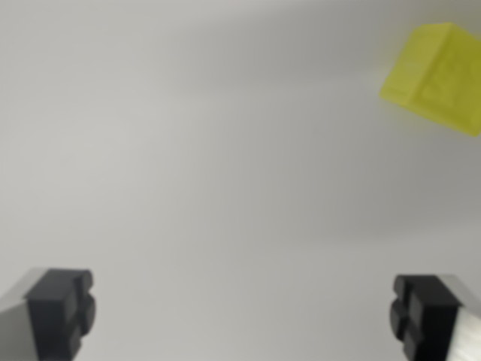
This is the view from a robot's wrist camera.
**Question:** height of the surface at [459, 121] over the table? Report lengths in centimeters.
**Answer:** 5.2

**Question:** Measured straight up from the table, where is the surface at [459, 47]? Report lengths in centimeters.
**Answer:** 5.2

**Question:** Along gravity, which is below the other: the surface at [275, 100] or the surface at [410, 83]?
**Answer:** surface at [275, 100]

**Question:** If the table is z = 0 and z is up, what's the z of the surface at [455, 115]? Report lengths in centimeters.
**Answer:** 5.2

